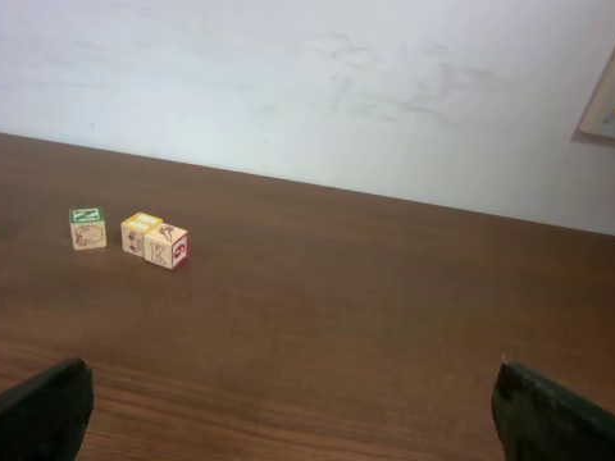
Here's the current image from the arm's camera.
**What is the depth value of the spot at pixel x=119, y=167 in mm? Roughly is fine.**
579

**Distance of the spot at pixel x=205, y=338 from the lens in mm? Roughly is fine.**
328

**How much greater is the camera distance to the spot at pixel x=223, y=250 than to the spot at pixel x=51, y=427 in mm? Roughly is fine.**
361

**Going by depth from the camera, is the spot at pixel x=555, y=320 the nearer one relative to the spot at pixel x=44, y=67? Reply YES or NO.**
YES

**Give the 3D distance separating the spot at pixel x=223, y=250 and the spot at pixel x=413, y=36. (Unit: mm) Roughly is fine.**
356

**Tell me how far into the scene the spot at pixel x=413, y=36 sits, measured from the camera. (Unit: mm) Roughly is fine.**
525

